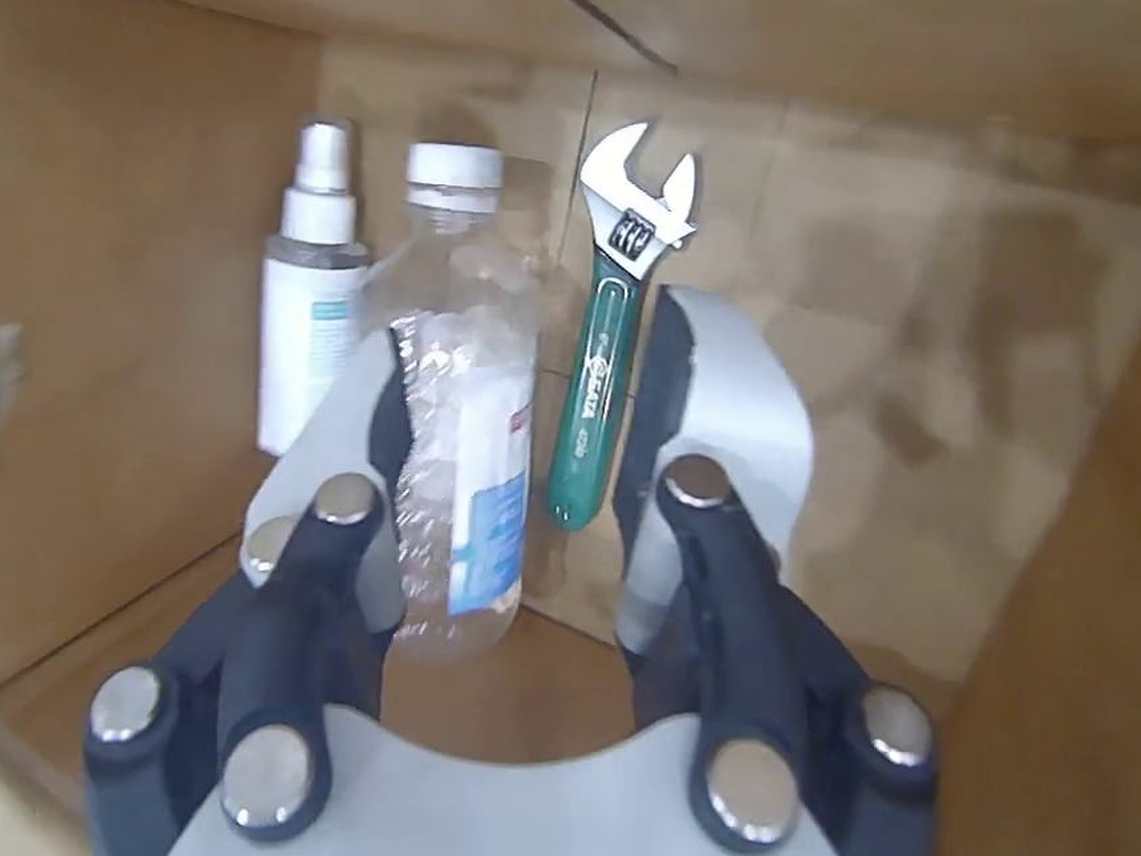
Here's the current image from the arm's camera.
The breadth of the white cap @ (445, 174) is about 1.9 centimeters.
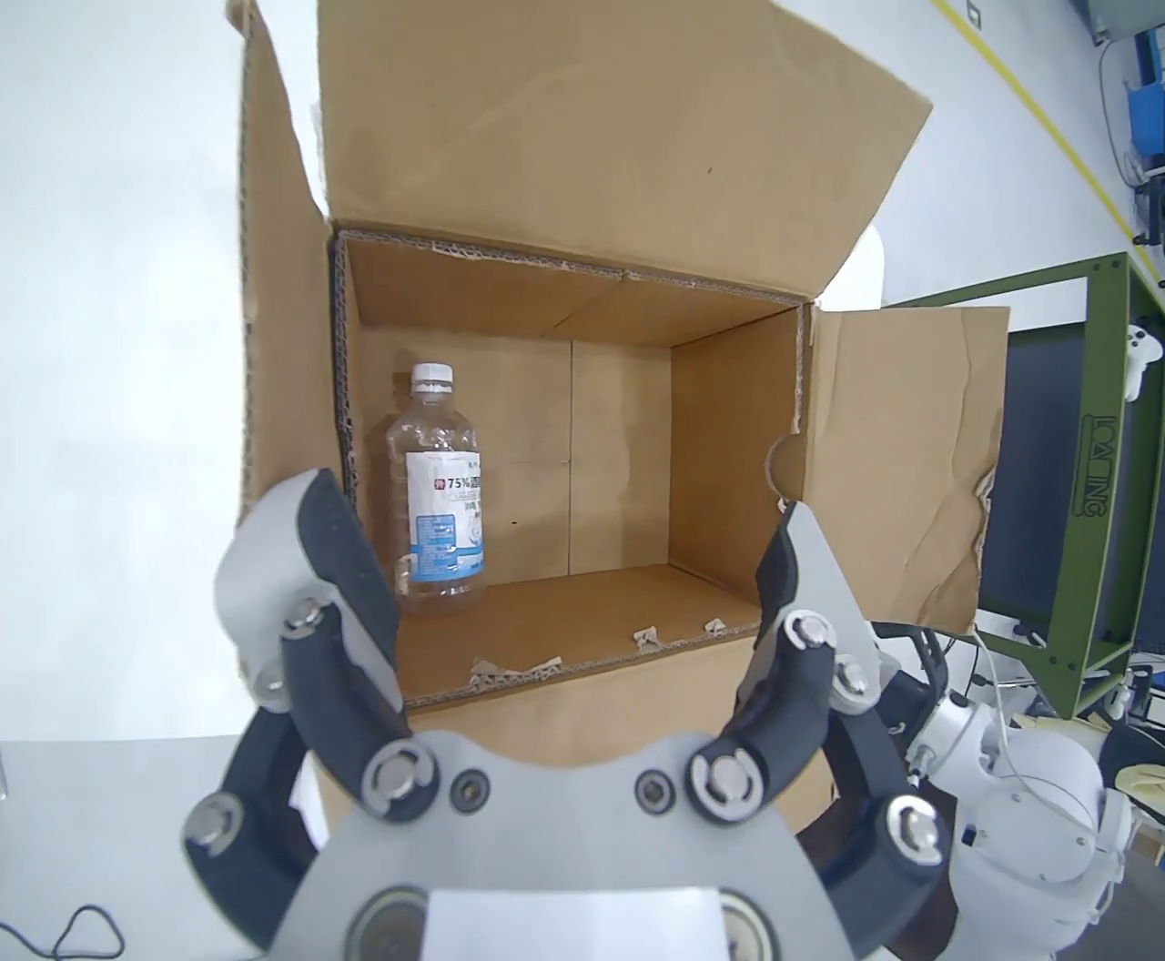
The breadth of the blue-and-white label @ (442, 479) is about 4.9 centimeters.
